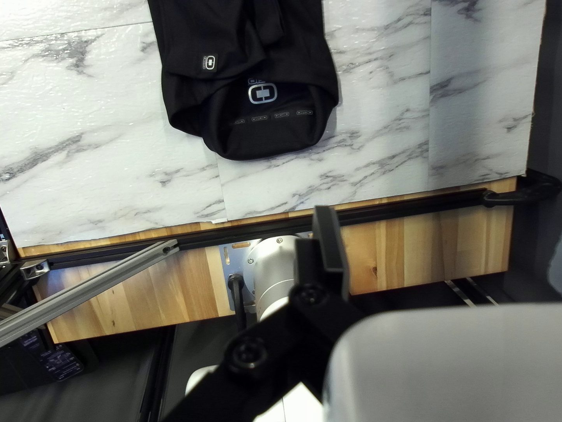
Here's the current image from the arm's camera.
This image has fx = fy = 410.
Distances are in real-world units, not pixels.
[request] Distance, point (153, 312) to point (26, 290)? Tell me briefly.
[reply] Just about 18.4 centimeters.
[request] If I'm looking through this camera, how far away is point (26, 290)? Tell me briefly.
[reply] Depth: 59.3 centimeters.
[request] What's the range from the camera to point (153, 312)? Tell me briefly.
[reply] Roughly 66.5 centimeters from the viewpoint.
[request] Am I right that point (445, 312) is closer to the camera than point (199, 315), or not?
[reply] Yep.
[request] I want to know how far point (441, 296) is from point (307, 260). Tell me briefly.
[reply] roughly 105.0 centimeters
